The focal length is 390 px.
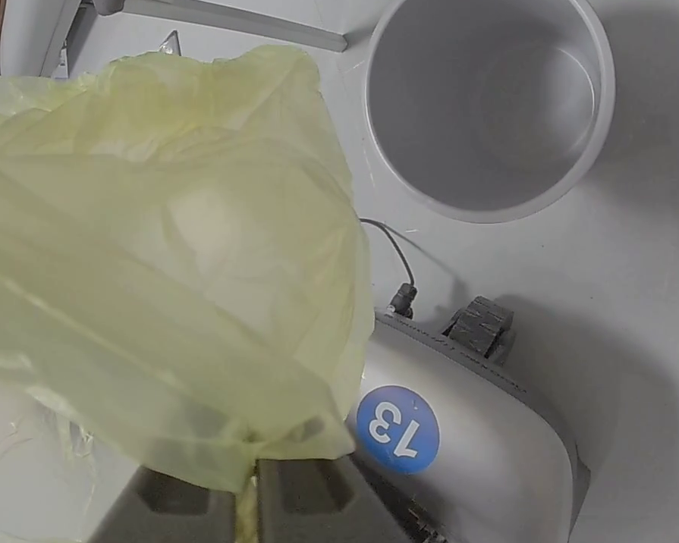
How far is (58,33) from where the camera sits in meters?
1.336

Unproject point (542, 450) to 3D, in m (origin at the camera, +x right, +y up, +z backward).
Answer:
(0.194, -0.174, -0.366)

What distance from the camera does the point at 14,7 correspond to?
1166mm

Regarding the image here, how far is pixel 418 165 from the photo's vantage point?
399mm

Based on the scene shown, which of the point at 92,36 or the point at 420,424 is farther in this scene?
the point at 92,36

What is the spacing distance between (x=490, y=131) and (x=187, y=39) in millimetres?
893

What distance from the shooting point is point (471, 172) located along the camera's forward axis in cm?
47.0

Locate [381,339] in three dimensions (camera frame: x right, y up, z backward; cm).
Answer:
(4.7, -7.5, -45.2)

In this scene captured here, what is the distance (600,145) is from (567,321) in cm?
33.3

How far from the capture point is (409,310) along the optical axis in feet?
1.973

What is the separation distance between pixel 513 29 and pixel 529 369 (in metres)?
0.458

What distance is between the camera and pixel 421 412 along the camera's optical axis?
1.356 feet

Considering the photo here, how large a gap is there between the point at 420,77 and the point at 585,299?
14.13 inches

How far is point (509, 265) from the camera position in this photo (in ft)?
1.864

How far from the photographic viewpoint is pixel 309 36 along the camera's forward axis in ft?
1.848

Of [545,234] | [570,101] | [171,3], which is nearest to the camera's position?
[171,3]

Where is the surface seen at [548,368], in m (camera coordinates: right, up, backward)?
(0.299, -0.146, -0.564)

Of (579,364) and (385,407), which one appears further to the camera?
(579,364)

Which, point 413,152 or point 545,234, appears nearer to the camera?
point 413,152

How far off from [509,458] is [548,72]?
1.438 feet

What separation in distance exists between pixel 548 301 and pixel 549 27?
348mm

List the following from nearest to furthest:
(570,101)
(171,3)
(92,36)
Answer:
(171,3) → (570,101) → (92,36)

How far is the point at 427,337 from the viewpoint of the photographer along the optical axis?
458 mm
